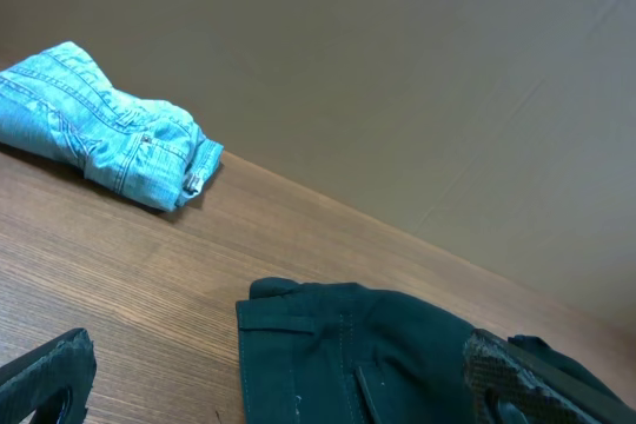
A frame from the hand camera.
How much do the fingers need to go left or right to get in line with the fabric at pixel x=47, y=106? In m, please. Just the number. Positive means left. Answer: 0.233
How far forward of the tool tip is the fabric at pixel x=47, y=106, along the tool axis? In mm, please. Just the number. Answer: 312
